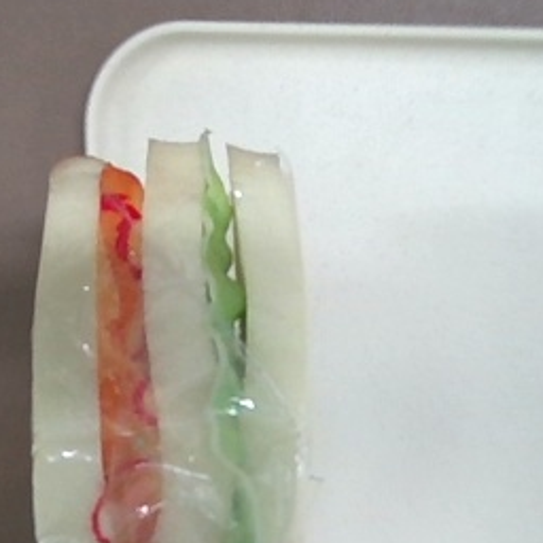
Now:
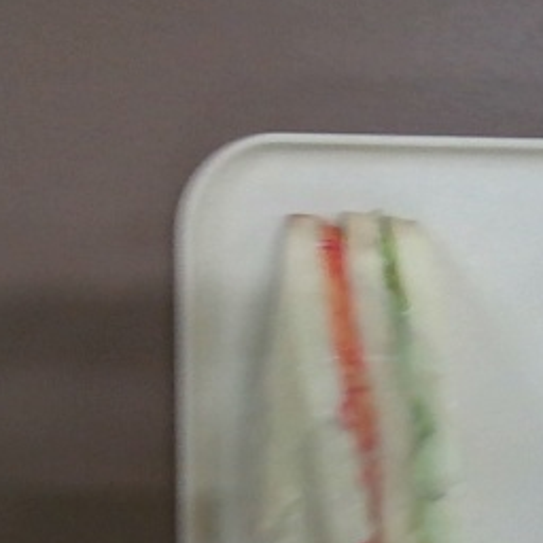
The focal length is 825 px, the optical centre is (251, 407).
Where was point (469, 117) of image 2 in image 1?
[387, 8]
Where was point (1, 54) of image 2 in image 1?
out of view
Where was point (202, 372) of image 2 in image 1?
hidden
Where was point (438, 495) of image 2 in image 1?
moved
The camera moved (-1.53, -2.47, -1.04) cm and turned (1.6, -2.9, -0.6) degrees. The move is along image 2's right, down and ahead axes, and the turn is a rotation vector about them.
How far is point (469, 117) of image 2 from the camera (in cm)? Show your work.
In image 1: (387, 8)
Lens distortion: small
Without the rotation = (387, 8) rotated by (-1.6, 2.9, 0.6) degrees = (432, 34)
Parallax in y = 34 - 117 = -83 px
Pixels from centre = 34 - 407 = -373 px
Depth = (focal length * move down - pixels from centre * move ahead) / parallax = (825 * (-2.47) - (-373) * (-1.04)) / (-83) = (-2037.75 - 387.92) / (-83) = -2425.67 / (-83) = 29.2 cm
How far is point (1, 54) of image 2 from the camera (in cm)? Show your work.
In image 1: out of view, so can't triangulate
Depth by eye: about 29.2 cm
